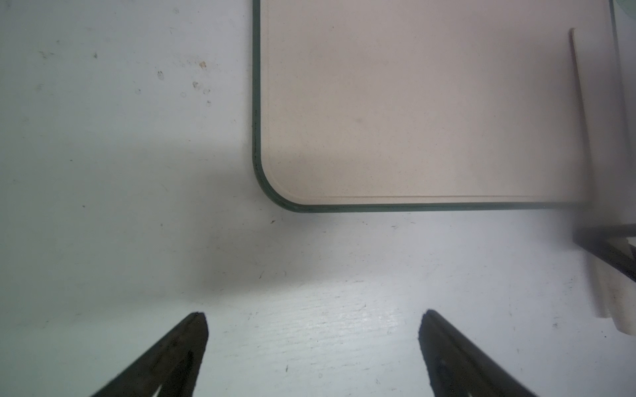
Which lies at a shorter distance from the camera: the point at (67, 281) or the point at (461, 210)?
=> The point at (67, 281).
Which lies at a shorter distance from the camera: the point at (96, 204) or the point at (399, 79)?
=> The point at (96, 204).
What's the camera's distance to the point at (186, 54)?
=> About 0.150m.
